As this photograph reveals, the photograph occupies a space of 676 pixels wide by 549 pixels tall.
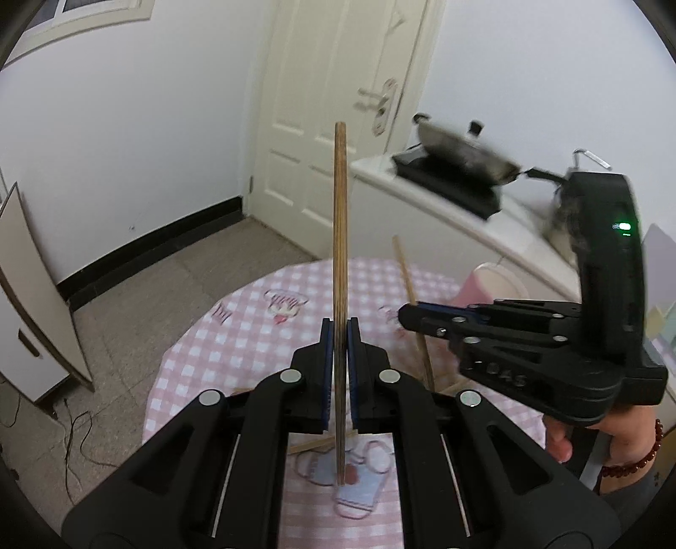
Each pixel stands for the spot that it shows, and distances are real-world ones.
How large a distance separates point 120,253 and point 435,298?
1.519 m

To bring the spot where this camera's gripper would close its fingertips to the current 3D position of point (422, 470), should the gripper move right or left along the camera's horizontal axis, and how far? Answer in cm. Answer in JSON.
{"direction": "right", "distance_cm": 1.8}

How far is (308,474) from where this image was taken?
0.170 metres

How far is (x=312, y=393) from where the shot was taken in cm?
7.4

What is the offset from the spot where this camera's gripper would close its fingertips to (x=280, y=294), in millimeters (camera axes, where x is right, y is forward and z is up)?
(-77, 201, -9)

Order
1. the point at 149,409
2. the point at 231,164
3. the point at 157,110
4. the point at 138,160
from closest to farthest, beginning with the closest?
the point at 149,409 < the point at 157,110 < the point at 138,160 < the point at 231,164

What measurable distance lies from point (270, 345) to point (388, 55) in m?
1.075

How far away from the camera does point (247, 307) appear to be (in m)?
0.301

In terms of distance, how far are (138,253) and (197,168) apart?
23.68 inches

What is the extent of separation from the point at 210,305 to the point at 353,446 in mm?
1084

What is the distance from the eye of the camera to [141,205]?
1.077 meters

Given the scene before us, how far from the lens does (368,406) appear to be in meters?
0.069

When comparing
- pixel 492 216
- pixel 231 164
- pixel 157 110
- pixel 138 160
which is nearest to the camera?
pixel 492 216

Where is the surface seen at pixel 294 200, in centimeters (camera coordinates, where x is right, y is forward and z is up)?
(-26.0, 143.0, 33.5)

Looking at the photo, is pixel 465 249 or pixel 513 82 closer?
pixel 465 249

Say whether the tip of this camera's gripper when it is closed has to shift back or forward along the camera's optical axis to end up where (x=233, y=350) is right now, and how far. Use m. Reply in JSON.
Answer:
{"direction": "forward", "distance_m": 0.122}

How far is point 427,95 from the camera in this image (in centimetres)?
80.0

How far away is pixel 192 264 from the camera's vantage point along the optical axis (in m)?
1.253

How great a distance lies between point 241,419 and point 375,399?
4.1cm

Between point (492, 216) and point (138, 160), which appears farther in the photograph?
point (138, 160)

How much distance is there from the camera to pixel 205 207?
147.7cm

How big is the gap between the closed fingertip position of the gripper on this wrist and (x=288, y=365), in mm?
156

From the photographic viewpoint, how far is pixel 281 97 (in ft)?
3.809

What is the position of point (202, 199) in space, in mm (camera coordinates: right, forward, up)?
(-853, 1422, 378)

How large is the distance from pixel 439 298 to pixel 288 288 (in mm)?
228

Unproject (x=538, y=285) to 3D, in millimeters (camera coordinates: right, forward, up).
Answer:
(417, 434, -53)

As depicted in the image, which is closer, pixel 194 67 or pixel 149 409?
pixel 149 409
